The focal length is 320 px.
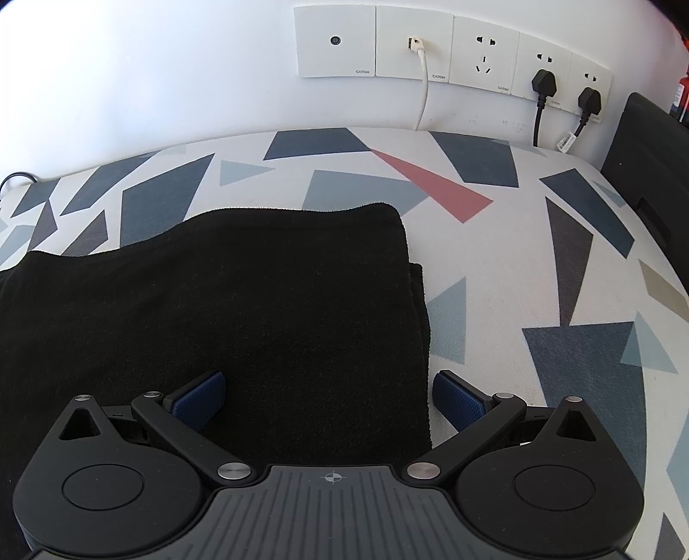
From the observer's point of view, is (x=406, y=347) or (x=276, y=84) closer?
(x=406, y=347)

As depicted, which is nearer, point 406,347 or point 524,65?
point 406,347

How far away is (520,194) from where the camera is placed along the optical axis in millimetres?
255

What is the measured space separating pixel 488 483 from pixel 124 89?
0.488 m

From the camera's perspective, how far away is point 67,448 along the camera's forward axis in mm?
50

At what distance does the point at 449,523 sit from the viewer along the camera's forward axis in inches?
1.61

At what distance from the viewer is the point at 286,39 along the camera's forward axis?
253mm

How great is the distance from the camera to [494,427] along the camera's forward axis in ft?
0.230

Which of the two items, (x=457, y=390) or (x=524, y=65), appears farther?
(x=524, y=65)

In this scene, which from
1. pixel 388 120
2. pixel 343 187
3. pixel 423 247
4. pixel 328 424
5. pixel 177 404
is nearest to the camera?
pixel 177 404

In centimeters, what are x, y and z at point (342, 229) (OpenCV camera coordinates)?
(0.9, -4.0, 17.7)

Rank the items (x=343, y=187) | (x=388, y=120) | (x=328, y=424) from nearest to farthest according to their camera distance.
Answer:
(x=328, y=424) → (x=343, y=187) → (x=388, y=120)

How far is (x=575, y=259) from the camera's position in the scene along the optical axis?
8.24 inches

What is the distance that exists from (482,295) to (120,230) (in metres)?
0.292

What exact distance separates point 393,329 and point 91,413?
0.389 ft

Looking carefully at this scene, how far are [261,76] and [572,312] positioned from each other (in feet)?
1.216

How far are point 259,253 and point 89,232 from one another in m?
0.216

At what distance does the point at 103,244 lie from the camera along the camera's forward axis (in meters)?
0.232

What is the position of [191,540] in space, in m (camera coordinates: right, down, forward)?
(-0.021, 0.038, 0.037)

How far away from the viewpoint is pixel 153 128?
1.110ft

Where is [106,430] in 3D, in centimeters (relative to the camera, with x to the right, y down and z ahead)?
(-5.4, 3.2, 6.2)

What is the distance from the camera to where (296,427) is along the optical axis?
0.116 meters

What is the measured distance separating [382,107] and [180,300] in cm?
29.8
